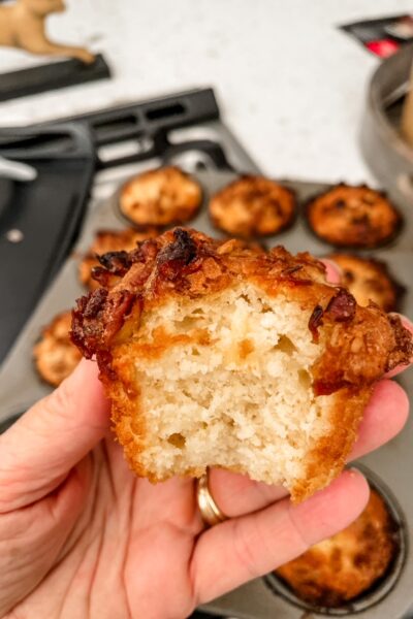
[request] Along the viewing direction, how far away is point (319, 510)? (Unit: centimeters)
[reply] About 44.1 centimeters.
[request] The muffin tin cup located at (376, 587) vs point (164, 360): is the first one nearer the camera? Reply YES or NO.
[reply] NO.
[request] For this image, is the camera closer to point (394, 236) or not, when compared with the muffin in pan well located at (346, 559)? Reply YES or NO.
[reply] NO.
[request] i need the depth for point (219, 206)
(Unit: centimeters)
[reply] About 63.5 centimeters.
